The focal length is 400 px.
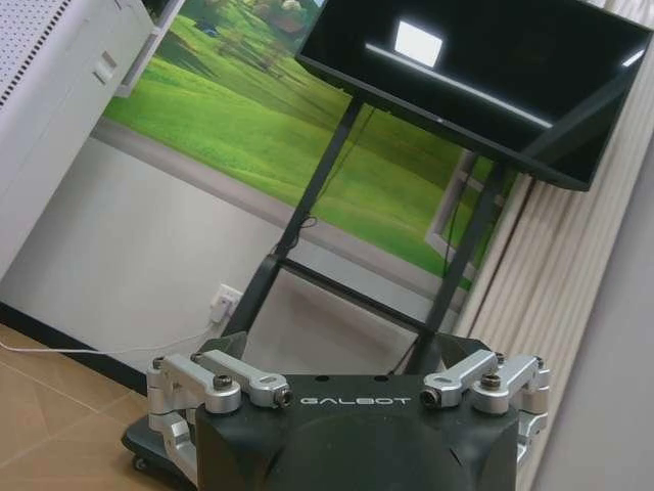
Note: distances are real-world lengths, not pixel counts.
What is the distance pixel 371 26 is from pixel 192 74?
651 millimetres

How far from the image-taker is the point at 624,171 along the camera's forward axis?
4.245 ft

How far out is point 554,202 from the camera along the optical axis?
1.271 meters

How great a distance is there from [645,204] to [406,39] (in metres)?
0.929

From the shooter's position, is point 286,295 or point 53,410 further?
point 286,295

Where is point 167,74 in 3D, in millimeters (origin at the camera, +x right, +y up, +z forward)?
(-551, 625, 1418)

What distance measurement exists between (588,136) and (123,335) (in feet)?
5.147

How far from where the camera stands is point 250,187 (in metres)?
1.381

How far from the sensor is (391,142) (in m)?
1.416

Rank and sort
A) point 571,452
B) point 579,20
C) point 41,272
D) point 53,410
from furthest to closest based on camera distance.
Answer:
point 41,272 → point 579,20 → point 571,452 → point 53,410

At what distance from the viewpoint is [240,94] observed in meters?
1.419

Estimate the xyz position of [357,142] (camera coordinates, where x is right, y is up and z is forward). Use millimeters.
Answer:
(126, 376, 1412)

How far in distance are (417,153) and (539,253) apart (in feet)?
1.699

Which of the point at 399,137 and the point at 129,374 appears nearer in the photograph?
the point at 129,374

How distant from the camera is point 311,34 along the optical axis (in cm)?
120.3

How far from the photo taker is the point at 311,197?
125.5cm

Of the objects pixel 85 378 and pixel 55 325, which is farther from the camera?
pixel 55 325

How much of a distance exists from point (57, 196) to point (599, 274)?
1.790 metres

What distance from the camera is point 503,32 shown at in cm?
120.4

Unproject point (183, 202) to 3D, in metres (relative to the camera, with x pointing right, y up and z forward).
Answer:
(-0.472, 0.161, 1.367)

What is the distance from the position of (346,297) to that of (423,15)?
88.5 cm

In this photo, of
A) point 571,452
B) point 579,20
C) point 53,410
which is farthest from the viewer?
point 579,20

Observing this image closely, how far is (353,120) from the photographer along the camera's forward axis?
1.297m
